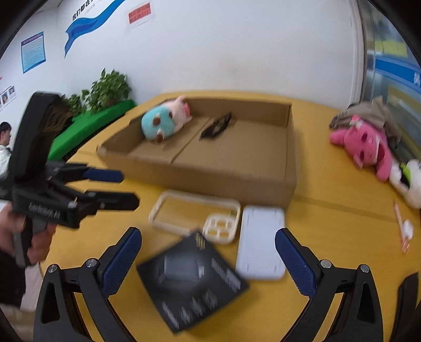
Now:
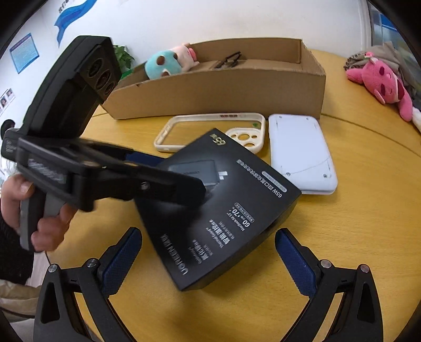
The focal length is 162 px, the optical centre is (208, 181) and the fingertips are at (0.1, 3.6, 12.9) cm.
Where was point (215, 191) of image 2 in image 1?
[195, 284]
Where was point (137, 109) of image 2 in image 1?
[132, 175]
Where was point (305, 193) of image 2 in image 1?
[258, 280]
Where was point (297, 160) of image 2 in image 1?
[257, 254]
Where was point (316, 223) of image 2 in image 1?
[265, 297]
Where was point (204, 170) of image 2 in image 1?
[189, 268]
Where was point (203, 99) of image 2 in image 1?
[190, 182]
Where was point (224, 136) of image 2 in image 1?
[204, 239]
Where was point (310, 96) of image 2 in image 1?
[281, 196]
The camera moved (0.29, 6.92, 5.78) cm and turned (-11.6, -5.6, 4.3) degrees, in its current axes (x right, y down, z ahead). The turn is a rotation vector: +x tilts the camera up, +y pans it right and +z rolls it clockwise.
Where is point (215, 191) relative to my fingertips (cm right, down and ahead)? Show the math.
Match in image 1: (195, 284)
Lens distortion: too large to triangulate
Depth ≈ 11.1 cm
Right of the camera = (x - centre x) · depth / focal length = (215 - 208) · 11.1 / 162 = 0.5 cm
Down from the camera = (y - centre y) · depth / focal length = (191 - 181) · 11.1 / 162 = 0.7 cm
Offset = (right, down, depth) - fingertips = (0.5, 0.7, 11.1) - (0.1, 3.6, 12.9) = (0.4, -2.9, -1.8) cm
If I closed now, would that point be between the fingertips? no
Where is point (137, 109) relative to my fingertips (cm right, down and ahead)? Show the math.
Match in image 1: (132, 175)
Lens distortion: too large to triangulate
Depth ≈ 26.8 cm
Right of the camera ≈ -13.7 cm
Down from the camera ≈ -14.0 cm
Offset = (right, down, depth) - fingertips = (-13.7, -14.0, 26.8) - (0.1, 3.6, 12.9) = (-13.8, -17.6, 13.9) cm
If I closed now, would that point be between the fingertips? no
